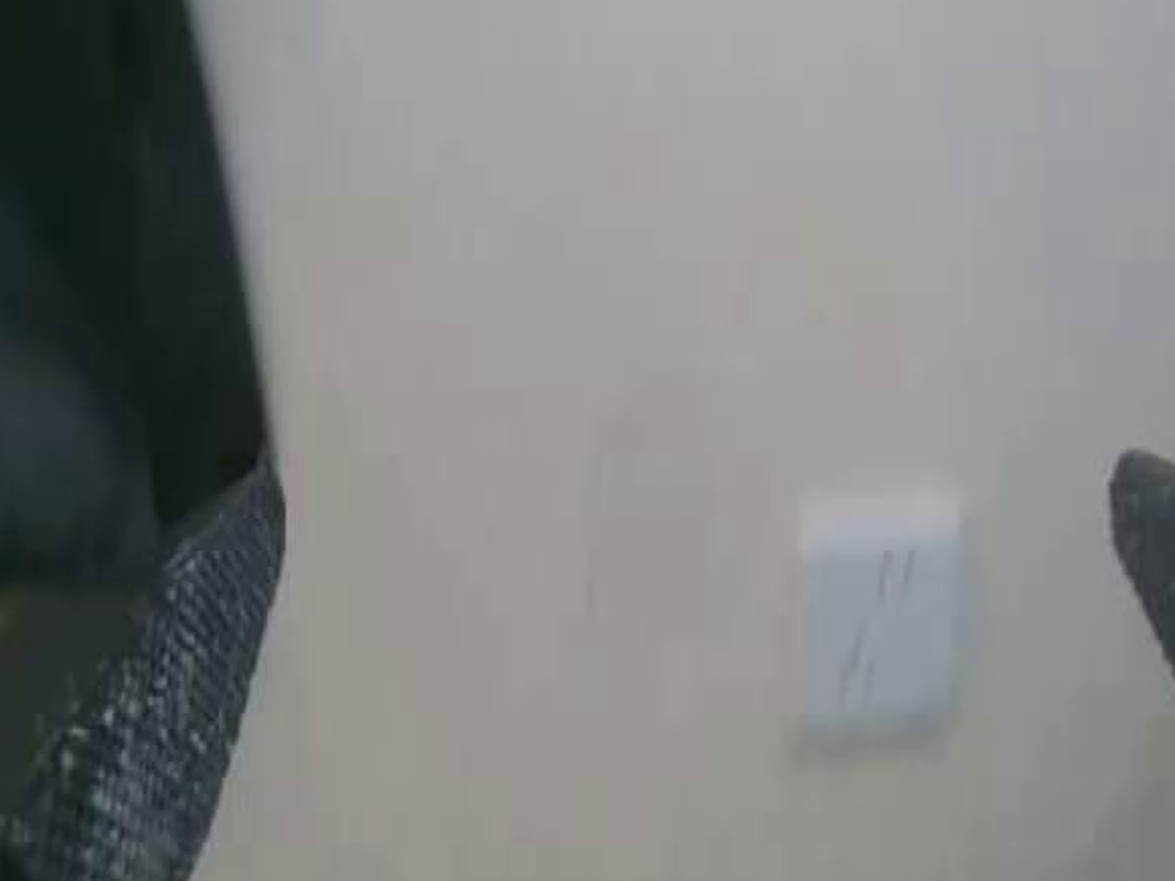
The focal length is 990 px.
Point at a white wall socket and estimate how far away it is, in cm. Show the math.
Position in the image: (880, 616)
Endpoints: (799, 615), (963, 615)
Size in pixels = 963 - 799 = 164 px
Actual size ≈ 8.9 cm
Distance = focal length · actual size / size in pixels = 990 · 8.9 / 164 = 53.7 cm
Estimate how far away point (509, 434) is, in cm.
45.4
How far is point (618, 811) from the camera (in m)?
0.517
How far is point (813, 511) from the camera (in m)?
0.487
